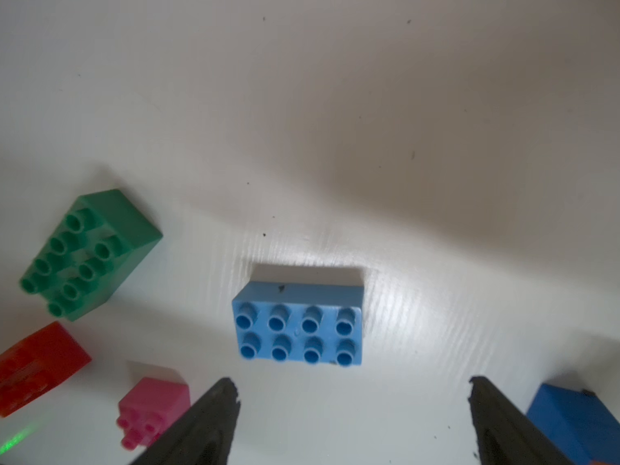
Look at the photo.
Check the distance from my fingertips to the light-blue brick. [inches]
1.8 inches.
